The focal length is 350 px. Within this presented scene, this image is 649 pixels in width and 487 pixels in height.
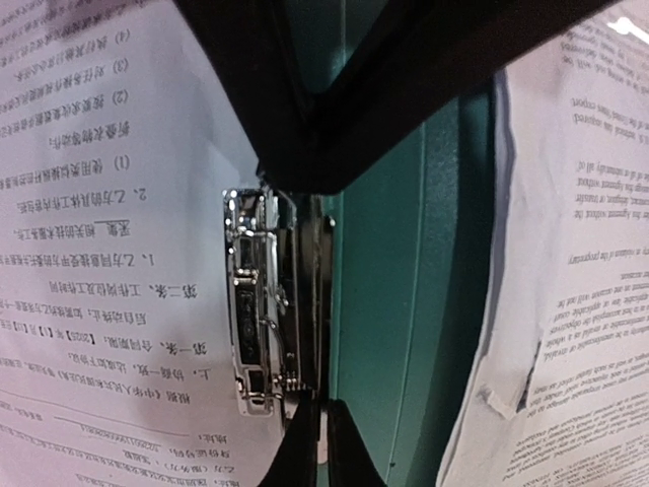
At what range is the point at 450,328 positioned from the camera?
9.6cm

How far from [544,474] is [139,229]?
0.179 metres

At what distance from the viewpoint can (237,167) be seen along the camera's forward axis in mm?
85

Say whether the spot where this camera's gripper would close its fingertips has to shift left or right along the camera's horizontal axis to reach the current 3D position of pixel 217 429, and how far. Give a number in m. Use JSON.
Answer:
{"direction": "left", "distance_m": 0.036}

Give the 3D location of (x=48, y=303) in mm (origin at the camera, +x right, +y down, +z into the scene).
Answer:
(-95, 22, 94)

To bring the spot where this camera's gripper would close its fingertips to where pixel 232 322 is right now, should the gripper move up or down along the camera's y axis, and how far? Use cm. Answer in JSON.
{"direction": "up", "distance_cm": 3.0}

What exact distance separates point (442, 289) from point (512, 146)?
0.044 meters

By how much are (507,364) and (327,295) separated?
0.188ft

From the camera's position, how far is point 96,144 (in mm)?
83

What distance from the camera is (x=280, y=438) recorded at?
104 millimetres

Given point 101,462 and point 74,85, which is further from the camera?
point 101,462

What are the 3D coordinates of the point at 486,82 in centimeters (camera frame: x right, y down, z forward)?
(4.5, -4.3, 7.9)

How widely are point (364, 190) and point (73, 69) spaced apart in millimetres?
97

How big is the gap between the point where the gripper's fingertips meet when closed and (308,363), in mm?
18

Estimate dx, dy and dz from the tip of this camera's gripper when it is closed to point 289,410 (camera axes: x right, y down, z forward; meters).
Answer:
(-0.010, 0.001, 0.007)

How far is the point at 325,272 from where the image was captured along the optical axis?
90 millimetres

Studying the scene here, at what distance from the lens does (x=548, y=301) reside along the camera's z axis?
0.084 meters

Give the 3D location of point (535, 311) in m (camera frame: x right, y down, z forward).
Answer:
(0.062, 0.020, 0.084)

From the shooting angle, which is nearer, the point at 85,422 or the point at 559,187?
the point at 559,187

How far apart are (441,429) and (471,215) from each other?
2.91 inches

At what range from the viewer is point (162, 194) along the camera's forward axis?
3.40 inches

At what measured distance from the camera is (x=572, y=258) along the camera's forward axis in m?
0.084

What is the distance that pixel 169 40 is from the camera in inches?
3.01

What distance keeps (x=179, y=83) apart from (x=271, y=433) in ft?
0.363
